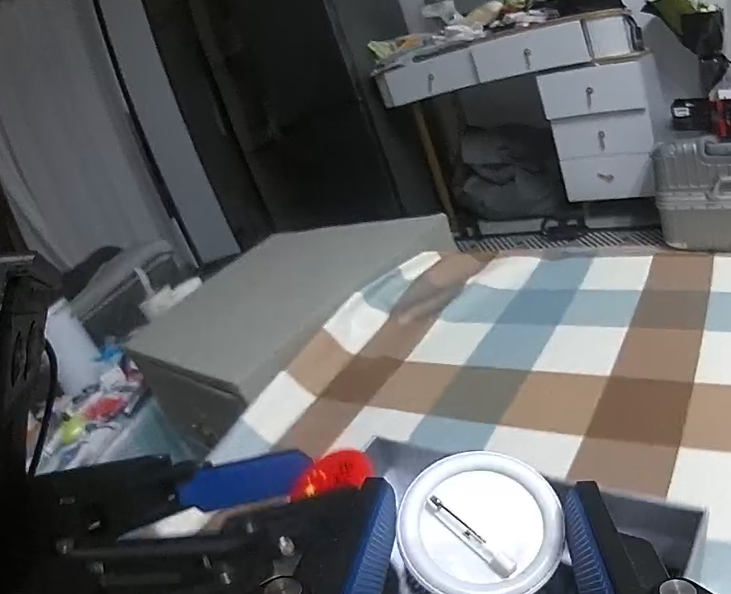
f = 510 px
excess range of the surface at (245, 49) relative to the white-backed badge at (483, 533): 2.1 m
straight-line distance the white-backed badge at (483, 533) to the surface at (229, 95): 2.7 m
the surface at (590, 258) observed depth: 0.5 m
camera range gap the surface at (229, 95) over the surface at (412, 59): 0.7 m
the surface at (658, 227) depth: 1.5 m
the surface at (412, 59) / the surface at (658, 227) distance: 1.0 m
